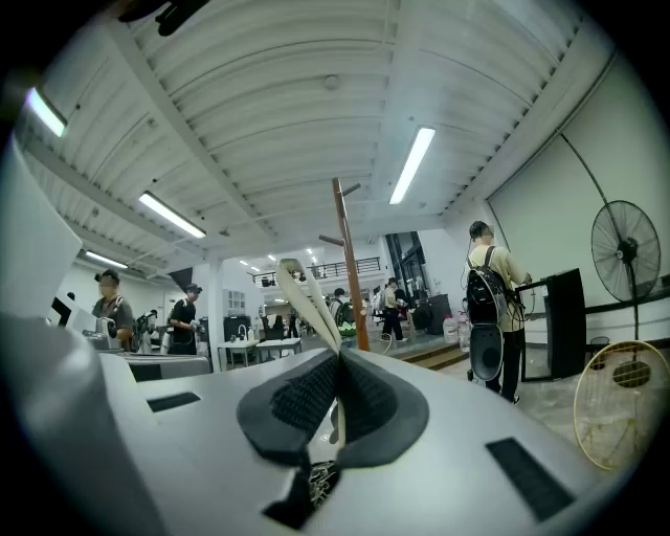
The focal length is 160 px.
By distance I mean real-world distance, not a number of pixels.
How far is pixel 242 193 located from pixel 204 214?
0.998 metres

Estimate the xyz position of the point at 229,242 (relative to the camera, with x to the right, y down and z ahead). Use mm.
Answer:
(-2791, -700, 3600)

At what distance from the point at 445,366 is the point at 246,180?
180.59 inches

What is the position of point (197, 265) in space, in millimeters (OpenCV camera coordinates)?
(-4239, -123, 3855)

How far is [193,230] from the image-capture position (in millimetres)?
2223

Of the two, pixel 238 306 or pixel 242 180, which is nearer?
pixel 242 180

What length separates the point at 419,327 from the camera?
427.6 cm

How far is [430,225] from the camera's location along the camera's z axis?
12.775ft

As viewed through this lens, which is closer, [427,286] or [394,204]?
[394,204]

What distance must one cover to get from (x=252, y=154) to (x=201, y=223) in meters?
2.055

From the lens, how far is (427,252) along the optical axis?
14.657ft

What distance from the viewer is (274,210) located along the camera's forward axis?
2.943 meters

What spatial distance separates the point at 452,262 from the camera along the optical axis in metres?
3.682

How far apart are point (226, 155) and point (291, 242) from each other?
2.523 metres

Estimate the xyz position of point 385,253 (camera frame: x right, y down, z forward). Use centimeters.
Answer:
(146.2, -47.5, 470.6)

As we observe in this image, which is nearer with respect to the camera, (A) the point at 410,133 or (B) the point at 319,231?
(A) the point at 410,133

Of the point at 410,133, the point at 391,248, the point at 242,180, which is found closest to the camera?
the point at 410,133

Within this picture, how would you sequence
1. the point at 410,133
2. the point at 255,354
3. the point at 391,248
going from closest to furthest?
the point at 410,133, the point at 255,354, the point at 391,248

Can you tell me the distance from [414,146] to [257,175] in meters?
2.191

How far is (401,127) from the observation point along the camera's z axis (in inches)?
61.27

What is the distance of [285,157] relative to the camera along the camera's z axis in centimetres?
188.5

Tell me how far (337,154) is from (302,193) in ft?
3.137

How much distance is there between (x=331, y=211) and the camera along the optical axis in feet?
10.759
